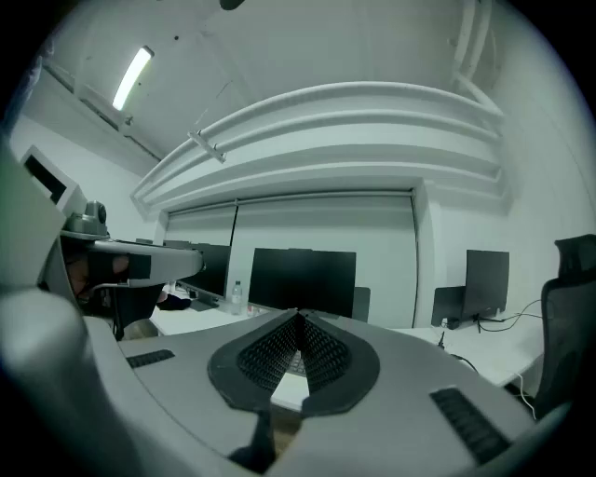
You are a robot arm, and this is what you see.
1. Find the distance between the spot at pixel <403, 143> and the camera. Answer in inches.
~31 in
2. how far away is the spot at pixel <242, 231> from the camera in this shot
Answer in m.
~1.39 m
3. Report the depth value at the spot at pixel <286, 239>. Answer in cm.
~123 cm
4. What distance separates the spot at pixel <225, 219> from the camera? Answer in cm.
~150 cm
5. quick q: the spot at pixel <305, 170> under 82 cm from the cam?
no
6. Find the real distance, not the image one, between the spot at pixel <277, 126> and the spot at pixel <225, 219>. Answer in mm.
~1115 mm
